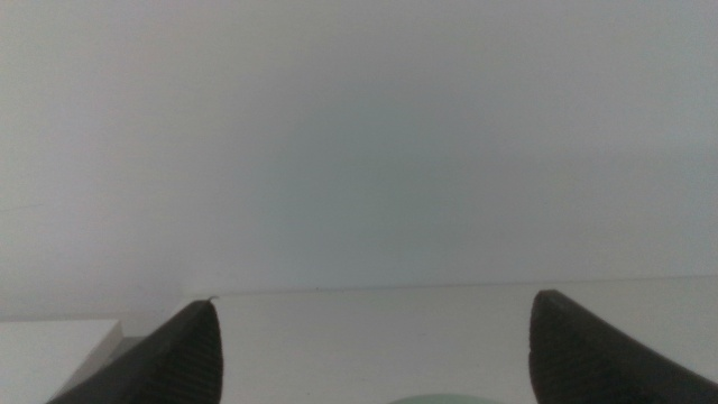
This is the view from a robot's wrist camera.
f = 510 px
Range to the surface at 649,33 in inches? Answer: approx. 22.6in
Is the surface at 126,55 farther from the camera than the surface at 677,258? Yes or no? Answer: no
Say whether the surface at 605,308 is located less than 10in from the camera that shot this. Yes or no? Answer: no
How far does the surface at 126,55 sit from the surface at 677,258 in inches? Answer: approx. 28.2in
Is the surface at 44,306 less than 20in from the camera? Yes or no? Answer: no
